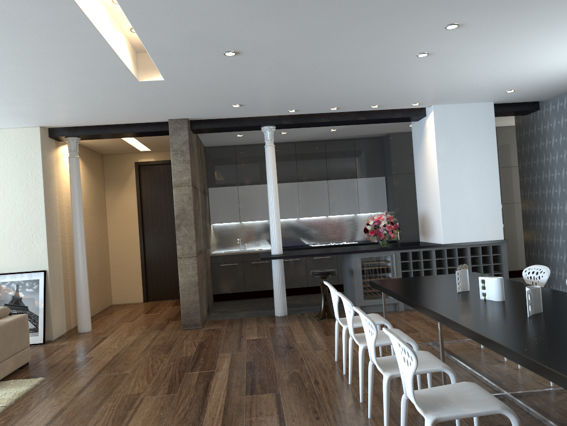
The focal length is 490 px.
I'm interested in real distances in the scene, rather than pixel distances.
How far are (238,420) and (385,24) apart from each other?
3315mm

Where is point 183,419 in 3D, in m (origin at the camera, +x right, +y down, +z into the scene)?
(-0.77, 1.57, 3.74)

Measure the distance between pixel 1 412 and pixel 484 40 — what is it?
539cm

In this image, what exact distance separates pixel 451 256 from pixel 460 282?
3411 millimetres

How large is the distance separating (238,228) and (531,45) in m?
6.53

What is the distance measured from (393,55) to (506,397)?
3.21 metres

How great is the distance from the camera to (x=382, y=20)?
12.9 feet

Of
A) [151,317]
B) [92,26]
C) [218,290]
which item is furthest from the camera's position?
[218,290]

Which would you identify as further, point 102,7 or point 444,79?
point 444,79

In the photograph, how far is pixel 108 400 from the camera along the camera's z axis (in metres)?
4.26

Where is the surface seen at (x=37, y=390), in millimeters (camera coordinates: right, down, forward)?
(-2342, 1688, 4672)

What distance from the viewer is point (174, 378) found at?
4.77 meters

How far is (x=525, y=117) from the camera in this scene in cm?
809

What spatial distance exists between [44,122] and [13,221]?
56.7 inches

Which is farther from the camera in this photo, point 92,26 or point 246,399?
point 246,399

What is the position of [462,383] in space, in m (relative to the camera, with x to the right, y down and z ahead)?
(1.03, 0.98, 2.82)

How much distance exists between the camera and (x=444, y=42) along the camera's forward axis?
4574mm

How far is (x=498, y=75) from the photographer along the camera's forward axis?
5.84 metres

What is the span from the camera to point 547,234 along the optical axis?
771cm

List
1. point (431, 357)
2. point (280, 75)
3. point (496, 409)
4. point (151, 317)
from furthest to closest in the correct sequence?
point (151, 317), point (280, 75), point (431, 357), point (496, 409)

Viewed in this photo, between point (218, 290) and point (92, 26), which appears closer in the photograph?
point (92, 26)

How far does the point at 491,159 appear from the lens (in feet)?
24.0

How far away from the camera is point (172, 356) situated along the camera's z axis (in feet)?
18.2
